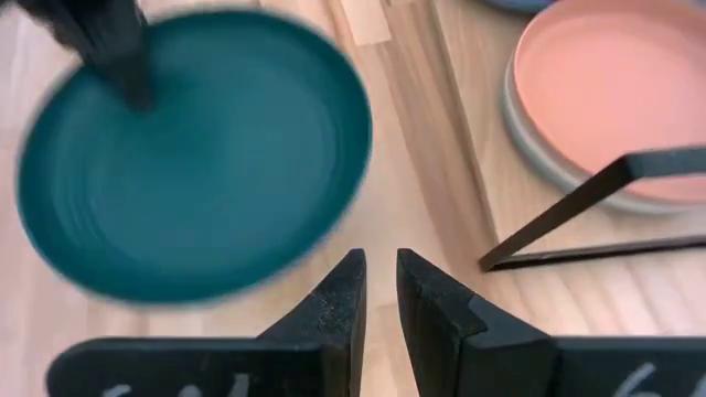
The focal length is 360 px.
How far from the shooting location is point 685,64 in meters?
0.283

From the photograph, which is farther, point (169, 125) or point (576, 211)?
point (169, 125)

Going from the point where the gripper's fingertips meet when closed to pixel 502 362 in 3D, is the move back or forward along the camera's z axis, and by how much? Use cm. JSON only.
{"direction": "back", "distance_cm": 6.2}

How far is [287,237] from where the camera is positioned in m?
0.225

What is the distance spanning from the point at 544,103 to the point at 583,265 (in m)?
0.137

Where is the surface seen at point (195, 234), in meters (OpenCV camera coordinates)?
(-0.101, 0.022, 0.233)

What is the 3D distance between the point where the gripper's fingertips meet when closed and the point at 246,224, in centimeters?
14.8

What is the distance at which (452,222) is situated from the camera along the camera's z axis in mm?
313

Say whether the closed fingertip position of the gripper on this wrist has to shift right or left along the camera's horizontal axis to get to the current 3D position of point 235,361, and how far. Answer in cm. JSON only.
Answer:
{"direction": "left", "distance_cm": 2.2}

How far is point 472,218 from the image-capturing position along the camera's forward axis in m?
0.314

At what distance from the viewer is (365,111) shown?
0.228 meters

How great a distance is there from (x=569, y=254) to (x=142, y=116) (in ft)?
1.064

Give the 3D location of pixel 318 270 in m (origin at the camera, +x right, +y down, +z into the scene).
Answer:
(-0.028, 0.059, 0.302)

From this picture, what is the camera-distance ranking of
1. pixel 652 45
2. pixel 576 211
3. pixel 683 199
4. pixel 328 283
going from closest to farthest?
pixel 328 283 → pixel 576 211 → pixel 683 199 → pixel 652 45

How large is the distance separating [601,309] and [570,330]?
0.032m

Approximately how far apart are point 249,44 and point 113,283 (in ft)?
0.577

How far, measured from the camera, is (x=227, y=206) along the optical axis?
0.788ft

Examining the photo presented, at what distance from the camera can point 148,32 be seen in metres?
0.233

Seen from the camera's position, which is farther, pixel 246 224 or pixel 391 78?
pixel 391 78

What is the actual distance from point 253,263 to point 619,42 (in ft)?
1.112

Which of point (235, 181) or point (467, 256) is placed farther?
point (467, 256)

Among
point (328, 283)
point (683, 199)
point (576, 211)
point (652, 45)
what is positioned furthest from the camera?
point (652, 45)

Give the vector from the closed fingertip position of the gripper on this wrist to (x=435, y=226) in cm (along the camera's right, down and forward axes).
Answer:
(6.2, 0.4, 20.3)

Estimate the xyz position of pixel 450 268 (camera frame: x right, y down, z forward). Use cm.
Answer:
(8.3, 5.6, 30.0)

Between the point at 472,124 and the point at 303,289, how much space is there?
0.196 metres

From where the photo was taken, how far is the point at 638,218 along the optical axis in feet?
0.849

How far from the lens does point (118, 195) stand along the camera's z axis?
0.237 m
